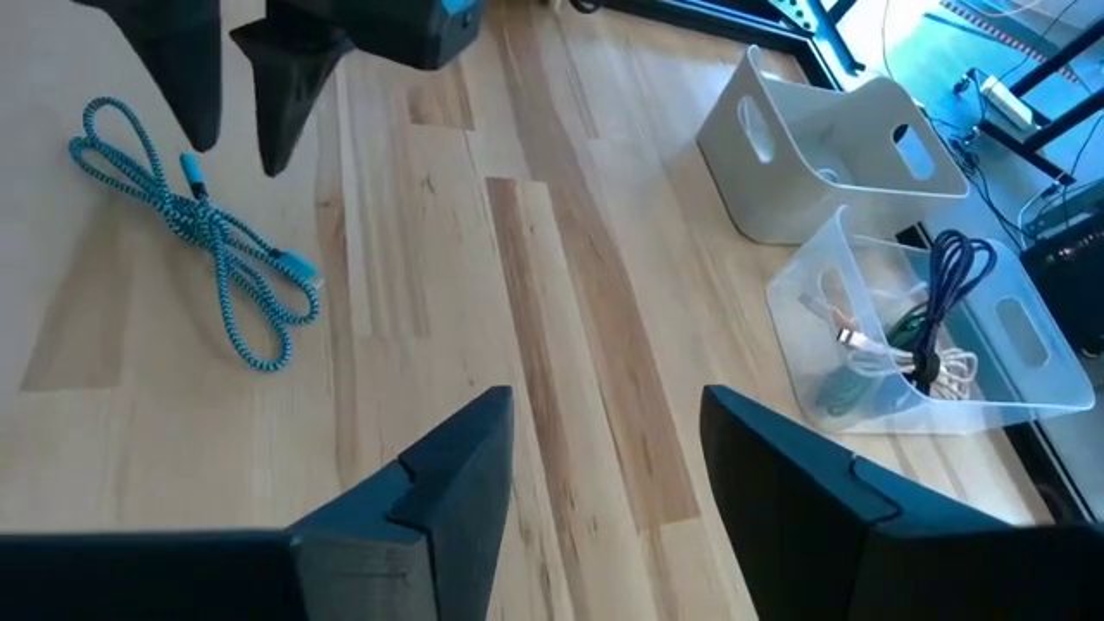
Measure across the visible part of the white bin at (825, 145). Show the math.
Physical span ≈ 22.6 cm
Edges: (701, 131), (964, 194)
Span in pixels = √((964 − 701)² + (194 − 131)²) = 270 px
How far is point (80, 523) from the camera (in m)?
0.21
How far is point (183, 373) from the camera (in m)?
0.24
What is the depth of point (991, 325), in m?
0.44
